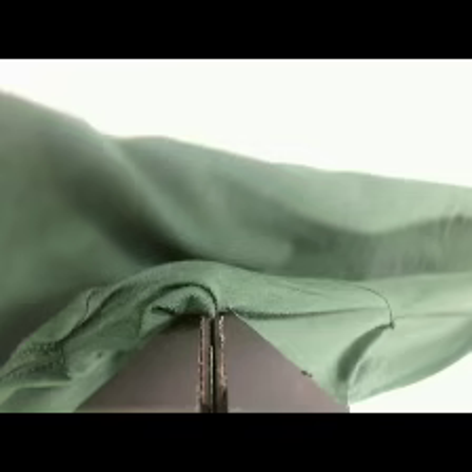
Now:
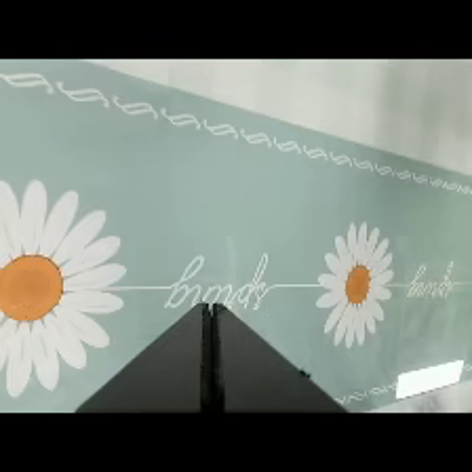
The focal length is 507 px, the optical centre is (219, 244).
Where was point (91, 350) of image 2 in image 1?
out of view
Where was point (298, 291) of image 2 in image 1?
out of view
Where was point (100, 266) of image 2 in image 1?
out of view
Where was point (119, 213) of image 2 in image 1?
out of view
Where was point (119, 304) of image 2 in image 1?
out of view
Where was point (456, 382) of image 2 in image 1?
out of view
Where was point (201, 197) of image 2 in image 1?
out of view
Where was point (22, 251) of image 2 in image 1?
out of view
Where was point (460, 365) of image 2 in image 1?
out of view
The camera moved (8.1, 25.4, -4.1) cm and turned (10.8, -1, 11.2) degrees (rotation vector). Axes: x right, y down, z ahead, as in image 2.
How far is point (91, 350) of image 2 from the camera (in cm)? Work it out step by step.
In image 1: out of view, so can't triangulate
Depth by eye ≈ 31.3 cm
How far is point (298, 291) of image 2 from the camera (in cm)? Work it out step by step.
In image 1: out of view, so can't triangulate
Depth by eye ≈ 43.0 cm
